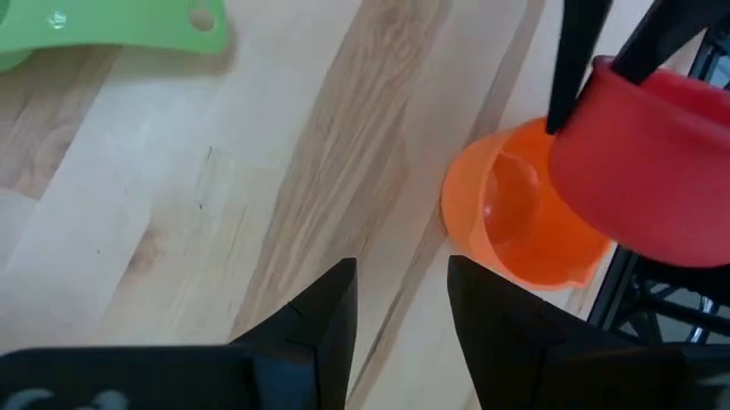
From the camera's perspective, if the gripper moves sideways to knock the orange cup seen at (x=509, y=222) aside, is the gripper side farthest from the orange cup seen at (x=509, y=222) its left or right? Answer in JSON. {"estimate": "left"}
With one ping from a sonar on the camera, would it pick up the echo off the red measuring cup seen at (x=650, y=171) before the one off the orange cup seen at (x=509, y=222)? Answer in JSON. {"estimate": "yes"}
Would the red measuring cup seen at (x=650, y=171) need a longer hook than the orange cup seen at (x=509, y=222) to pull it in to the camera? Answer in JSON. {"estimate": "no"}
